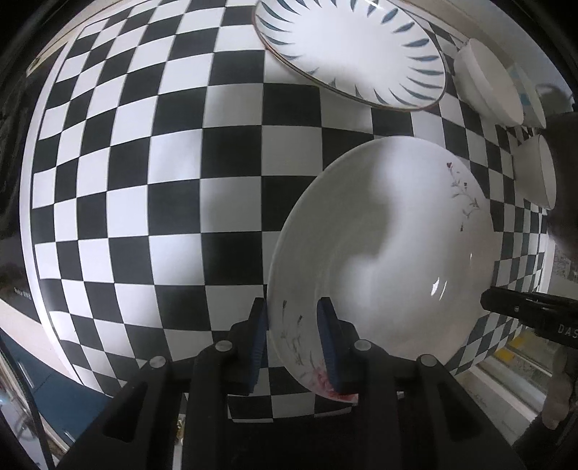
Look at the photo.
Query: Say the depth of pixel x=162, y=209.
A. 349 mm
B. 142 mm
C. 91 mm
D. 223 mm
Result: B
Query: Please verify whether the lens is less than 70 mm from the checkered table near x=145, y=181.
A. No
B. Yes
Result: A
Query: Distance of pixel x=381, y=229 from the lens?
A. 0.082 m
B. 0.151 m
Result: B
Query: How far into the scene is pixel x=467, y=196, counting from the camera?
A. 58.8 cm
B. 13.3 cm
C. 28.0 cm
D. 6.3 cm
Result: B
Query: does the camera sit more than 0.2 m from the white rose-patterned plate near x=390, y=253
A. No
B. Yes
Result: A
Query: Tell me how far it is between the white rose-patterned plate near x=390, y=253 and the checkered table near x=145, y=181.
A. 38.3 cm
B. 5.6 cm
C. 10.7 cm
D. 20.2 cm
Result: D
